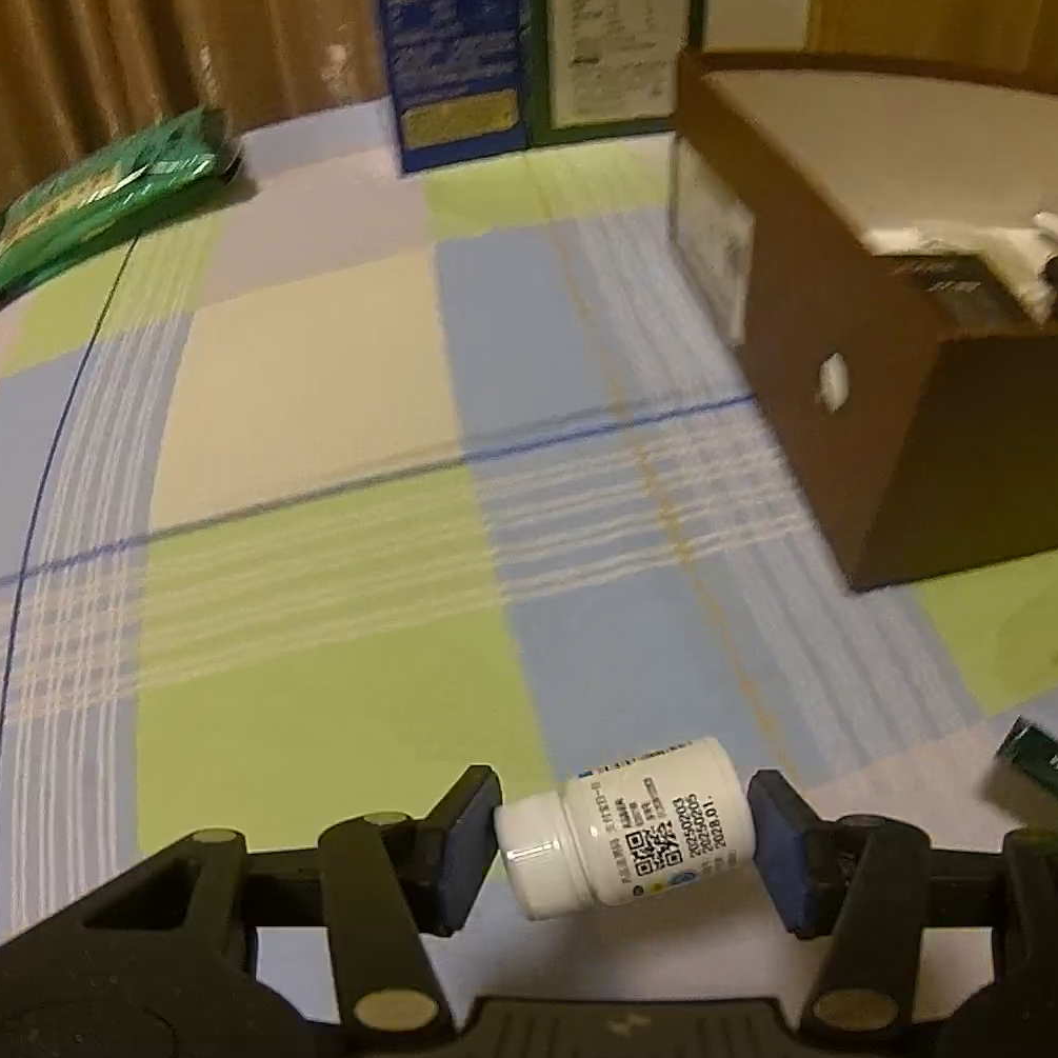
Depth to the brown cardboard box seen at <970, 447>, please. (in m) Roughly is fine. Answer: Roughly 0.22 meters.
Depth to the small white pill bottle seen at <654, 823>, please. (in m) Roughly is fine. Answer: Roughly 0.13 meters.
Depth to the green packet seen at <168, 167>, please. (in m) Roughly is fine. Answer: Roughly 0.41 meters.
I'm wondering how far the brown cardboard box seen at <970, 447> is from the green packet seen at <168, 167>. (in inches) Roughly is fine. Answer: About 20 inches apart.
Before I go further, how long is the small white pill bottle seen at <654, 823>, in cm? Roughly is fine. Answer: Roughly 4 centimeters at its longest.
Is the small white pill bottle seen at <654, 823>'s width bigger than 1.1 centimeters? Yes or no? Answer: yes
